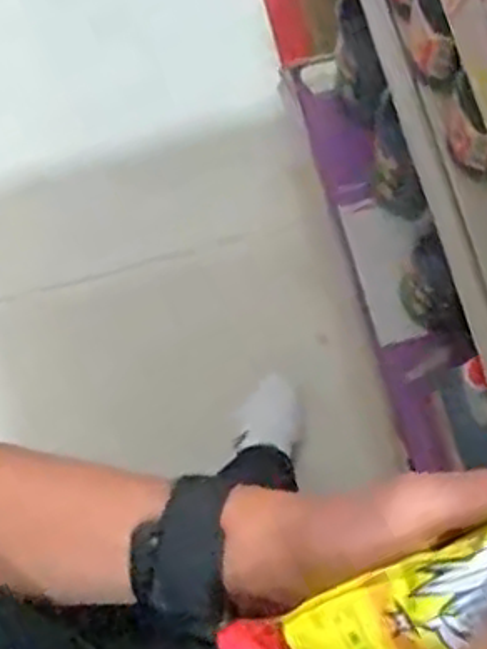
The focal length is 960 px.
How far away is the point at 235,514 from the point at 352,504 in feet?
0.15

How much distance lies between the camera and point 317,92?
1461mm

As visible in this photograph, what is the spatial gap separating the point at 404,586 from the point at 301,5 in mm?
1493

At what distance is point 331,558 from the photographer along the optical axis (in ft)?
1.11

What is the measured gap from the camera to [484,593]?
309 mm

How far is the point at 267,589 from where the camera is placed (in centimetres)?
35.5

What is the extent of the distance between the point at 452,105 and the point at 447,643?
0.77m

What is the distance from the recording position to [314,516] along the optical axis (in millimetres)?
351

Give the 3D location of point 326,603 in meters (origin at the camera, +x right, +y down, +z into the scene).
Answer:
(0.029, 0.099, 0.332)

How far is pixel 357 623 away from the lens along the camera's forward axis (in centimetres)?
32.6

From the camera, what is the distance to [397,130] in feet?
4.21

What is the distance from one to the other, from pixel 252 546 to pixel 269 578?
0.044ft

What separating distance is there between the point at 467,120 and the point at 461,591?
0.74m

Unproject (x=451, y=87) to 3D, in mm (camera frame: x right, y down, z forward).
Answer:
(213, -240, 982)

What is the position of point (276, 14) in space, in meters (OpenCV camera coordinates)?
(0.061, -0.531, 1.707)

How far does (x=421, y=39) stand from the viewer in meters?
1.04

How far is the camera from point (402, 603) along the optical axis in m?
0.32
